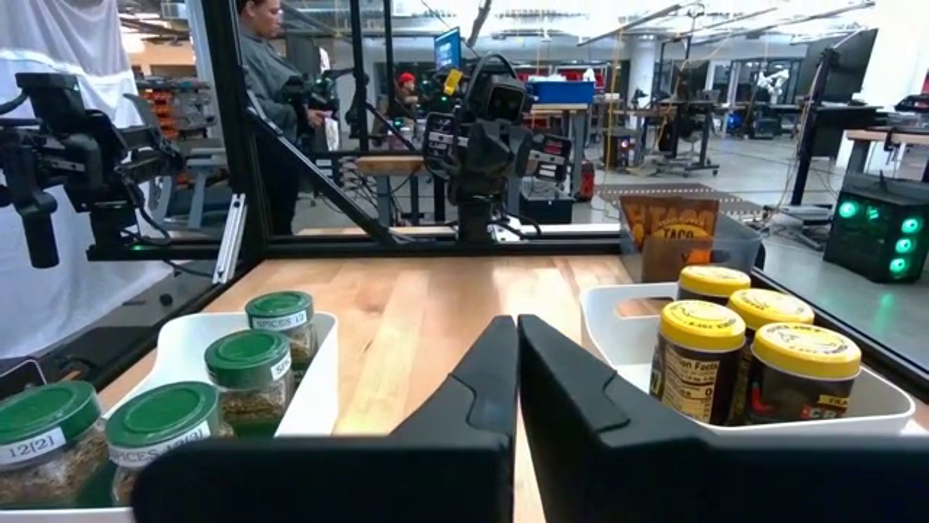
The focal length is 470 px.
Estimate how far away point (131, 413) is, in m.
0.215
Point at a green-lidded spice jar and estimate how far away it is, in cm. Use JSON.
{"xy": [169, 419], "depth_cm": 21.0}
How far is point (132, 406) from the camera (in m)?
0.219
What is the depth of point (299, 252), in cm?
76.9
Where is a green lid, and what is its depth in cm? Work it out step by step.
Pixel: (250, 355)
Edges: (205, 359), (289, 359)
Span in the image = 289 - 205 = 84 px
Actual span ≈ 4.4 cm
Depth = focal length * actual span / span in the image = 470 * 4.4 / 84 = 24.6 cm
